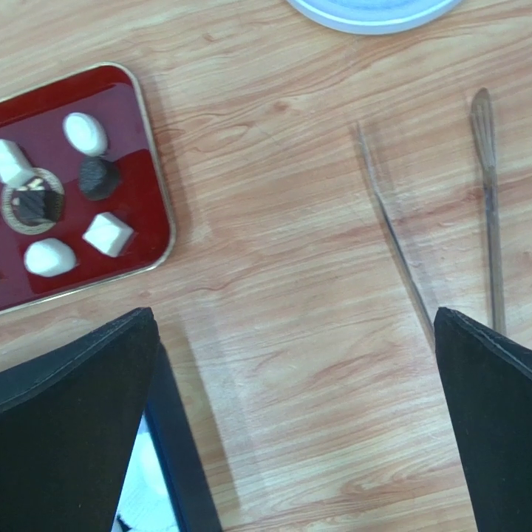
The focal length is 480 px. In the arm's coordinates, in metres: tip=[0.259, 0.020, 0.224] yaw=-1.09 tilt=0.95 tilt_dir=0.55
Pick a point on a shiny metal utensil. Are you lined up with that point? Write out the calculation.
Shiny metal utensil: at (480, 117)
Spot straight below the gripper: (328, 305)
Gap right in the picture ≈ 0.115 m
Gap up in the picture ≈ 0.138 m
Picture right, in the arm's axes = (cos(yaw), sin(yaw)) = (cos(-1.09), sin(-1.09)) = (0.462, -0.887)
Picture up, in the arm's axes = (-sin(yaw), cos(yaw)) = (0.887, 0.462)
Move = gap right · picture right + gap up · picture up = 0.115 · (0.462, -0.887) + 0.138 · (0.887, 0.462) = (0.176, -0.038) m
Goal = tip + move = (0.259, 0.020) + (0.176, -0.038) = (0.435, -0.018) m
Distance to move = √(0.176² + (-0.038)²) = 0.180 m
Lined up (within 0.02 m)? 0.180 ≥ 0.02, so no
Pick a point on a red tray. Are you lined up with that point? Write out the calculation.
Red tray: at (99, 93)
Spot straight below the gripper: (328, 305)
Gap right in the picture ≈ -0.183 m
Gap up in the picture ≈ 0.172 m
Picture right, in the arm's axes = (cos(yaw), sin(yaw)) = (cos(-1.09), sin(-1.09)) = (0.462, -0.887)
Picture up, in the arm's axes = (-sin(yaw), cos(yaw)) = (0.887, 0.462)
Move = gap right · picture right + gap up · picture up = -0.183 · (0.462, -0.887) + 0.172 · (0.887, 0.462) = (0.068, 0.242) m
Goal = tip + move = (0.259, 0.020) + (0.068, 0.242) = (0.327, 0.262) m
Distance to move = √(0.068² + 0.242²) = 0.251 m
Lined up (within 0.02 m)? 0.251 ≥ 0.02, so no
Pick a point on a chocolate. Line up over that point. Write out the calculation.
Chocolate: at (99, 178)
Spot straight below the gripper: (328, 305)
Gap right in the picture ≈ -0.175 m
Gap up in the picture ≈ 0.099 m
Picture right, in the arm's axes = (cos(yaw), sin(yaw)) = (cos(-1.09), sin(-1.09)) = (0.462, -0.887)
Picture up, in the arm's axes = (-sin(yaw), cos(yaw)) = (0.887, 0.462)
Move = gap right · picture right + gap up · picture up = -0.175 · (0.462, -0.887) + 0.099 · (0.887, 0.462) = (0.007, 0.201) m
Goal = tip + move = (0.259, 0.020) + (0.007, 0.201) = (0.266, 0.221) m
Distance to move = √(0.007² + 0.201²) = 0.201 m
Already lined up (within 0.02 m)? 0.201 ≥ 0.02, so no
